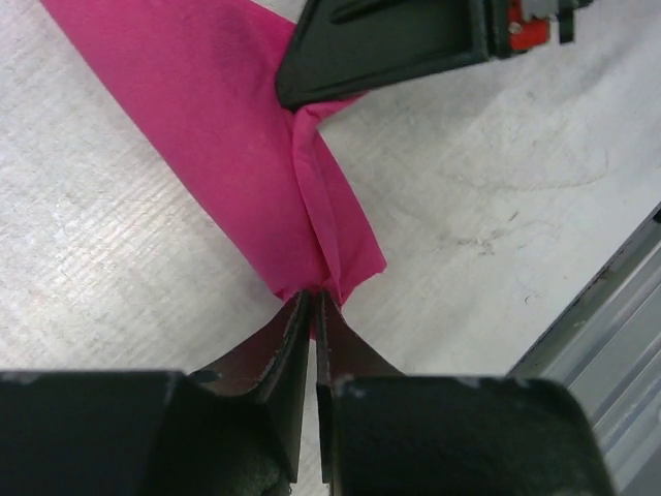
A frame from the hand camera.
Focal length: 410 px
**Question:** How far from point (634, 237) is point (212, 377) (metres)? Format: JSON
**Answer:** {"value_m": 0.240}

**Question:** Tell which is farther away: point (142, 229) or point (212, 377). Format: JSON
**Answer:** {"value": "point (142, 229)"}

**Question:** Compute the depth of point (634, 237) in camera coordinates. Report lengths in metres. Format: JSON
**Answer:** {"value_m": 0.218}

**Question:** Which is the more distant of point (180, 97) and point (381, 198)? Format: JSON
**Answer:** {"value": "point (381, 198)"}

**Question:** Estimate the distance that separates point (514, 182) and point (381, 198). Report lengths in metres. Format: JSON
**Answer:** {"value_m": 0.069}

